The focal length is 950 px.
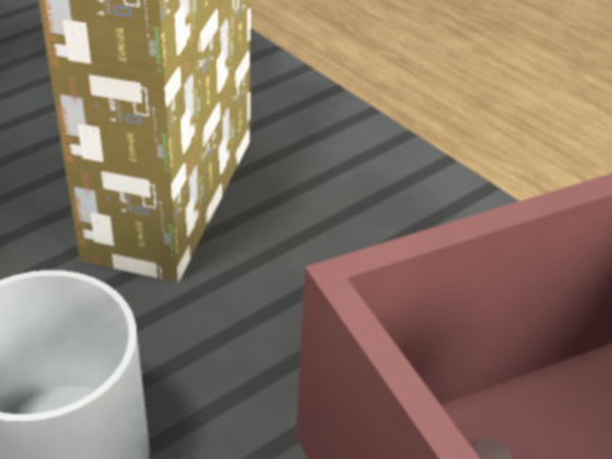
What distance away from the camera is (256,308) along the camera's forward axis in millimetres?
550

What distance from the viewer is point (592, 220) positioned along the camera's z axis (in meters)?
0.455

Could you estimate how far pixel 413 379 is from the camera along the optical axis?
361 millimetres

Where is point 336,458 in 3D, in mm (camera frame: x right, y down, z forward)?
(14, 104, 434)

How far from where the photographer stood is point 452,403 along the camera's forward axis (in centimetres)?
50.2

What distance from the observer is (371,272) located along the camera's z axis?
40.5 cm

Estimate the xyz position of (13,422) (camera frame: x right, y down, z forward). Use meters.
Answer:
(-0.119, 0.079, 0.377)

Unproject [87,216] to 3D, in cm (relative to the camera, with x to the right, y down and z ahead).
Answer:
(-12.7, -0.8, 54.5)

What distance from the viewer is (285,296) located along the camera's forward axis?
1.830 ft

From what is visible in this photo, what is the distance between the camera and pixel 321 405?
43.4 cm

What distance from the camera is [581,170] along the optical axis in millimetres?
1693

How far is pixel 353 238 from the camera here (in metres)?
0.599
